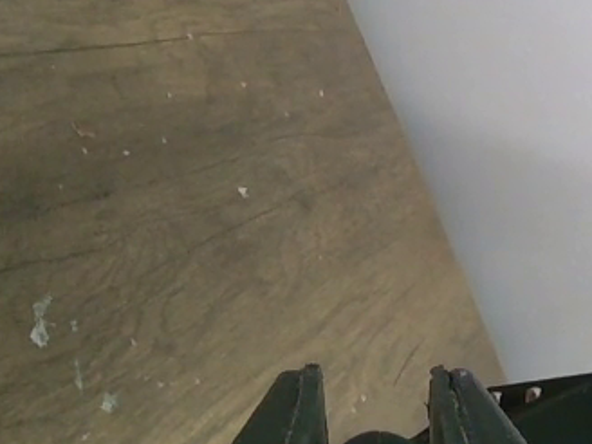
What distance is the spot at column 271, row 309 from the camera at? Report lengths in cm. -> 44.0 centimeters
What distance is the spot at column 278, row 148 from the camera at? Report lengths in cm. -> 50.5 centimeters
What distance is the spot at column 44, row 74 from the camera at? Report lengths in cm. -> 34.5 centimeters
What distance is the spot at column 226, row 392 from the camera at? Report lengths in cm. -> 38.3 centimeters
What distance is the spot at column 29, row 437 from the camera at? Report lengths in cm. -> 28.6 centimeters
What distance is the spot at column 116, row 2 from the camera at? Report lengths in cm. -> 40.6 centimeters
